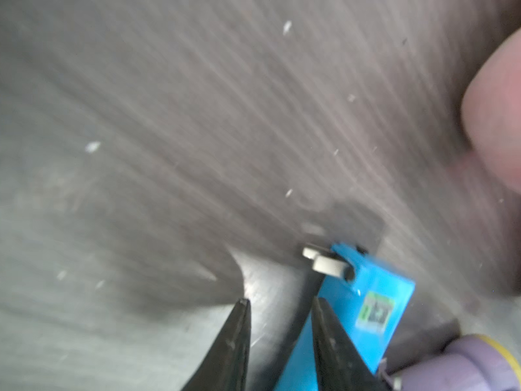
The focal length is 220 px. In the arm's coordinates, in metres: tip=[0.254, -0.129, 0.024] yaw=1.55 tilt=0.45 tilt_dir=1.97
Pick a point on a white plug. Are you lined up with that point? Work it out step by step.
White plug: at (324, 265)
Spot straight below the gripper: (270, 295)
Error right in the image ≈ 0.020 m
Error up in the image ≈ 0.019 m
Image right, in the arm's axes = (cos(yaw), sin(yaw)) = (cos(1.55), sin(1.55)) = (0.021, 1.000)
Image up, in the arm's axes = (-sin(yaw), cos(yaw)) = (-1.000, 0.021)
Move = error right × image right + error up × image up = 0.020 × (0.021, 1.000) + 0.019 × (-1.000, 0.021) = (-0.019, 0.020) m
Goal = tip + move = (0.254, -0.129) + (-0.019, 0.020) = (0.235, -0.109) m
Length of the move = √((-0.019)² + 0.020²) = 0.028 m
Lined up (within 0.02 m)? 0.028 ≥ 0.02, so no
